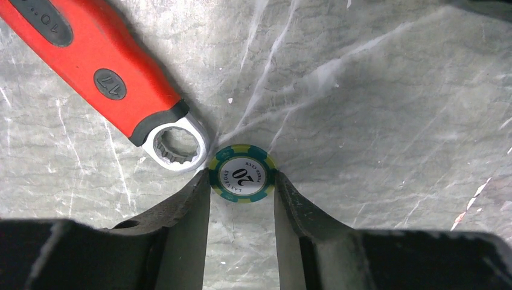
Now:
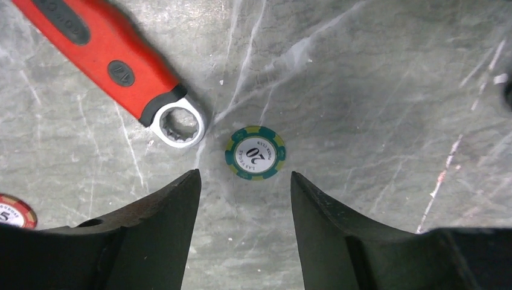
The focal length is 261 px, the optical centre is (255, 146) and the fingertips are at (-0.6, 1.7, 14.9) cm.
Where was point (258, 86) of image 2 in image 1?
[272, 108]
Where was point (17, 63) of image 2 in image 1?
out of view
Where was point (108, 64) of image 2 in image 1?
[94, 73]
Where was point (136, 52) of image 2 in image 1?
[130, 61]
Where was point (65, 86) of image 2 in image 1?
[41, 88]
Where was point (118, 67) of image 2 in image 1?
[107, 77]
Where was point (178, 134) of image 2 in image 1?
[174, 153]
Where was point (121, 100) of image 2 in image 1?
[109, 115]
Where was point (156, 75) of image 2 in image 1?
[153, 90]
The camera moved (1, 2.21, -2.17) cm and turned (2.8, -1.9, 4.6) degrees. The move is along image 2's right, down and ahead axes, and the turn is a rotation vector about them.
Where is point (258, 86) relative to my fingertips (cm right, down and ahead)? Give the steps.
Same point in image 1: (272, 108)
Lens distortion: small
Without the rotation = (272, 108) rotated by (-2.8, 1.9, -4.6) degrees = (278, 119)
Shift in y = 119 - 86 = 33 px
Pixels from centre = 119 - 146 = -27 px
Depth = (focal length · move down - pixels from centre · move ahead) / shift = (261 · 2.21 - (-27) · (-2.17)) / 33 = (576.81 - 58.59) / 33 = 518.22 / 33 = 15.7 cm
Right of the camera = (x - centre x) · depth / focal length = (258 - 255) · 15.7 / 261 = 0.2 cm
Down from the camera = (y - centre y) · depth / focal length = (86 - 146) · 15.7 / 261 = -3.6 cm
Offset = (right, down, depth) - fingertips = (0.2, -3.6, 15.7) - (-0.6, 1.7, 14.9) = (0.8, -5.3, 0.8) cm
Is that point where the fingertips would close? no
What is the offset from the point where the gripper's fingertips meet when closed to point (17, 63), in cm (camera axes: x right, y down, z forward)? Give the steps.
Same point in image 1: out of view, so can't triangulate
Depth by eye ≈ 14.7 cm
Right of the camera ≈ -13.6 cm
Down from the camera ≈ -4.8 cm
Offset = (right, down, depth) - fingertips = (-13.6, -4.8, 14.7) - (-0.6, 1.7, 14.9) = (-13.0, -6.5, -0.2) cm
Is that point where the fingertips would close? no
